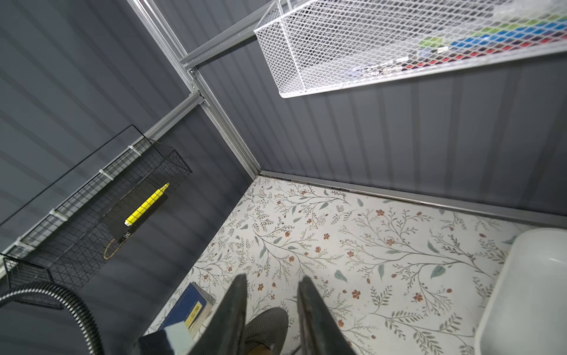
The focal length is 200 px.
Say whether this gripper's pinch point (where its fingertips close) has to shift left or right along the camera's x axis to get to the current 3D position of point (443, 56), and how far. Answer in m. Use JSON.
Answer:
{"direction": "right", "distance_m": 0.179}

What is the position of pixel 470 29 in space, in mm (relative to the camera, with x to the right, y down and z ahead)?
(210, -143, 211)

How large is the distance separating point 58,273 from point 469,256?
2.951 ft

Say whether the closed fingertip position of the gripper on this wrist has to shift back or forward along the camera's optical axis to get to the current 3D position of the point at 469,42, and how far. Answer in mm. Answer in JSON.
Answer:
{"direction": "forward", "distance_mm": 108}

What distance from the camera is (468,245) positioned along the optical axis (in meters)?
0.380

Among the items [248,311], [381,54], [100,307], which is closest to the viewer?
[381,54]

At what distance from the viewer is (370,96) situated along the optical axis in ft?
1.313

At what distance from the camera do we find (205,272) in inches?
25.13

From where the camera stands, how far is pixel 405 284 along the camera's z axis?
1.263ft

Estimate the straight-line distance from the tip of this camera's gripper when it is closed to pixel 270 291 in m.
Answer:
0.464

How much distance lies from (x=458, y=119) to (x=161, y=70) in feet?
2.425

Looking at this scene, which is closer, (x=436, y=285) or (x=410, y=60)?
(x=410, y=60)

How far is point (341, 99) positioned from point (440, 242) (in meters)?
0.343

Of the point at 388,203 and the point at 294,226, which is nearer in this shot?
the point at 388,203

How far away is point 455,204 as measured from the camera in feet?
1.439

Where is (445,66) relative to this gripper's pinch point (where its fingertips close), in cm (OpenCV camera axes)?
(17.4, -15.0, 10.5)

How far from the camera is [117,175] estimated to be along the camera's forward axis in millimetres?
538

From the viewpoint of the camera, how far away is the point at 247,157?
854mm

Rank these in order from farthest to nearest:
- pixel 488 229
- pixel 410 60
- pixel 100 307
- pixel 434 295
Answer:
1. pixel 100 307
2. pixel 488 229
3. pixel 434 295
4. pixel 410 60

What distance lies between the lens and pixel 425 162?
439 mm

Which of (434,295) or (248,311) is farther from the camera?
(248,311)

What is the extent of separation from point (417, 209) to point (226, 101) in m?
0.630

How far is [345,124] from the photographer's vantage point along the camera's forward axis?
0.484m

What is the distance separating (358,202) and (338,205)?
55 millimetres

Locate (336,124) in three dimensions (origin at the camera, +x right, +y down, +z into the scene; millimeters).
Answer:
(159, -115, 498)

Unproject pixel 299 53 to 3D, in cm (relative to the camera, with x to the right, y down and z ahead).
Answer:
(3.7, -15.7, 28.0)

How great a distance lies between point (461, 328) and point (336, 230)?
10.36 inches
